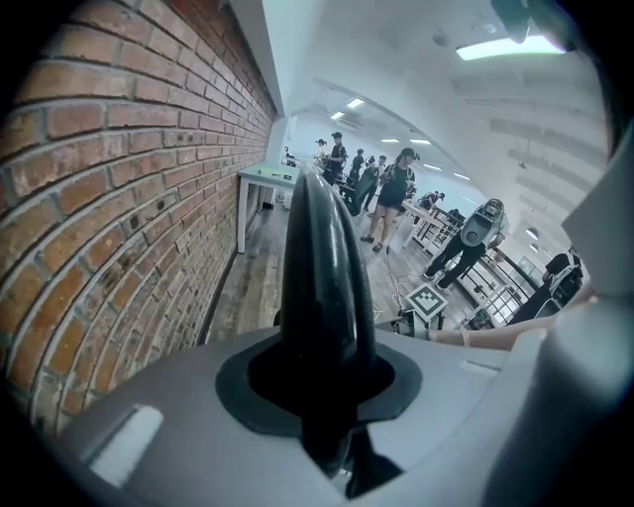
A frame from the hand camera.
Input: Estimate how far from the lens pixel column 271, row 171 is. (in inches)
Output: approximately 42.0 inches
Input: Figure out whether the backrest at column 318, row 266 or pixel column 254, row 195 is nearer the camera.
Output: the backrest at column 318, row 266
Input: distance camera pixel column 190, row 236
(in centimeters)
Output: approximately 50.4 centimeters
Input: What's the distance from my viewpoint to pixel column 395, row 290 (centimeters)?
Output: approximately 160.5 centimeters
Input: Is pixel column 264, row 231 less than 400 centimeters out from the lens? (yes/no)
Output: yes
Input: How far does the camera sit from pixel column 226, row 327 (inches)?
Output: approximately 31.1 inches
